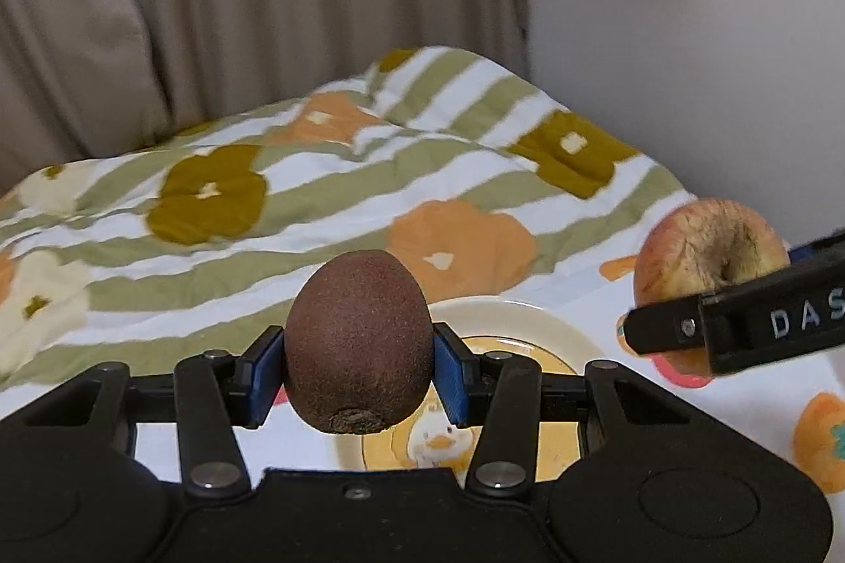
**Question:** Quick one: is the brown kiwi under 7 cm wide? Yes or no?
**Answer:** Yes.

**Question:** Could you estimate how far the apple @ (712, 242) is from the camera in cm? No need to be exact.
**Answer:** 14

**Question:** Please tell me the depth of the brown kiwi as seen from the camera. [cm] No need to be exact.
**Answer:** 13

